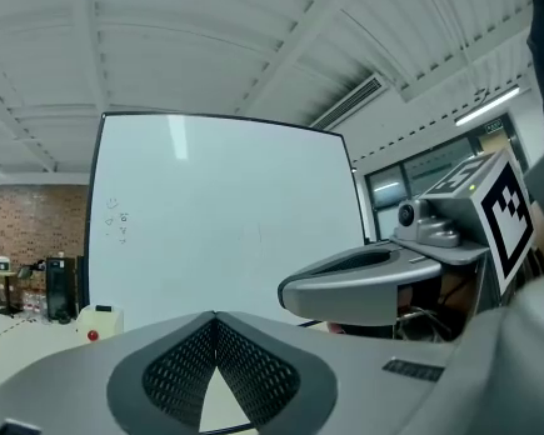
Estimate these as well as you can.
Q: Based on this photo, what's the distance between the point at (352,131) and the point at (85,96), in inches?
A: I get 158.7in.
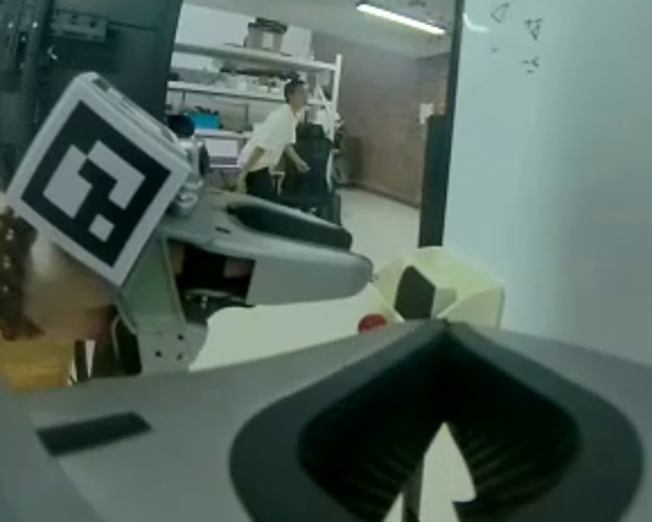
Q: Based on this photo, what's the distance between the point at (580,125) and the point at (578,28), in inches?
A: I get 3.3in.
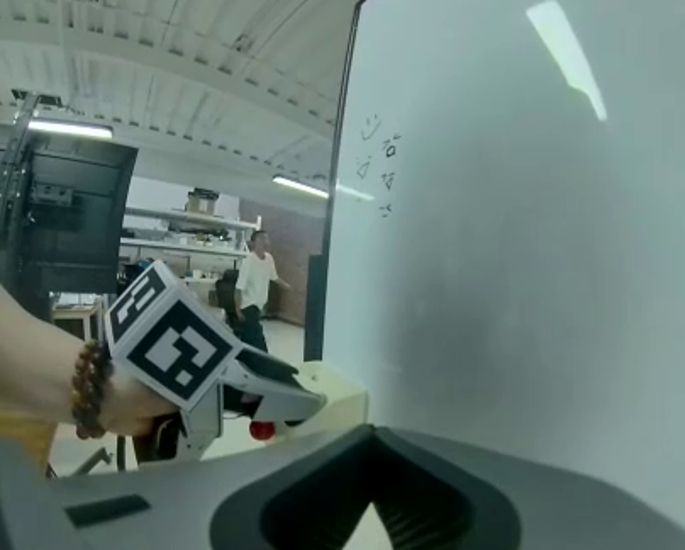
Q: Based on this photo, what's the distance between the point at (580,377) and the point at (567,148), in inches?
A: I get 6.4in.
